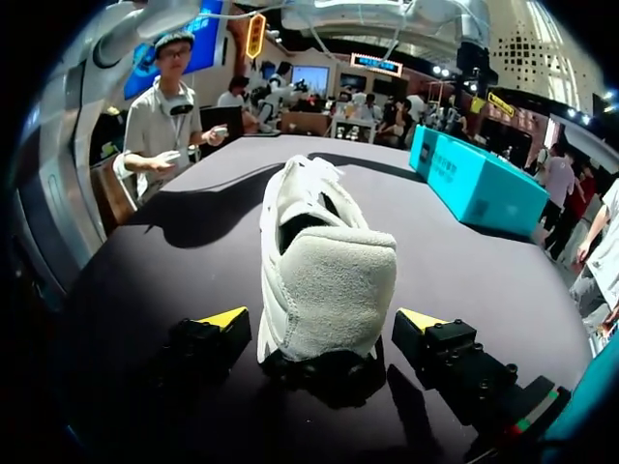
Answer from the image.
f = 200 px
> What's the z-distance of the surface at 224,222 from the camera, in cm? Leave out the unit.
26.8
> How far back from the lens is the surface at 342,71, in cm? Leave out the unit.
426.5
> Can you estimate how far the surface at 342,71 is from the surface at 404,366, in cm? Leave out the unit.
631.6
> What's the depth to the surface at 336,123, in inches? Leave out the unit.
87.4
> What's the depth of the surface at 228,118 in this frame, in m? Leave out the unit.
1.253
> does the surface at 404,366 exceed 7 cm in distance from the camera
yes
